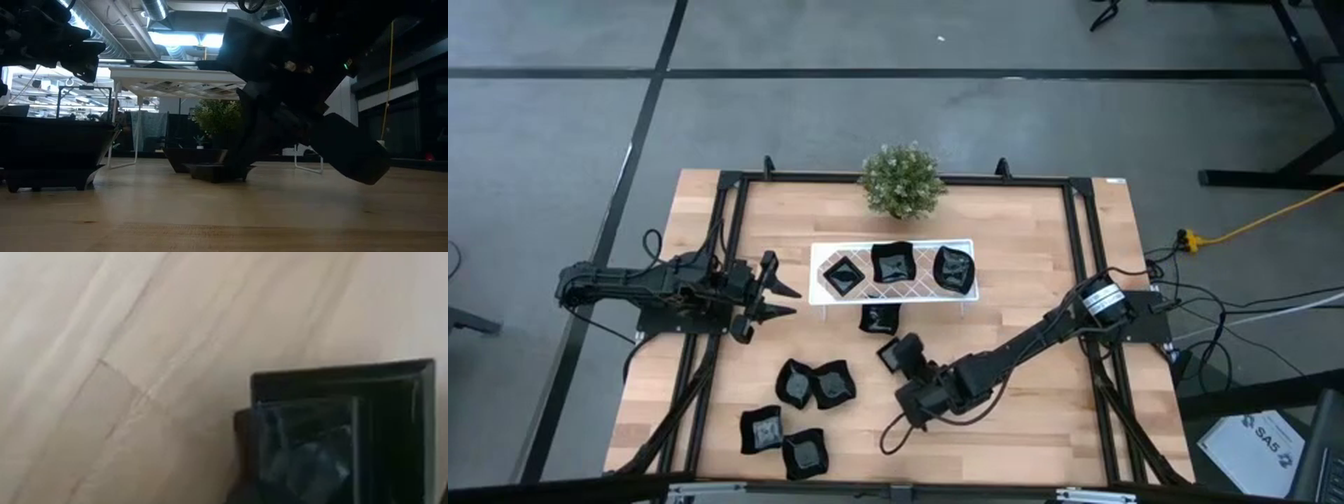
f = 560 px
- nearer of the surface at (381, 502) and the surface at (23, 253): the surface at (23, 253)
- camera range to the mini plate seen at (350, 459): 119 mm
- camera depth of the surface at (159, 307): 110 mm
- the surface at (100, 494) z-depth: 103 mm
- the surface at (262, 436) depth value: 116 mm
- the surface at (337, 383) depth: 119 mm
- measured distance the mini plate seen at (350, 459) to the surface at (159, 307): 51 mm
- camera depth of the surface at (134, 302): 107 mm
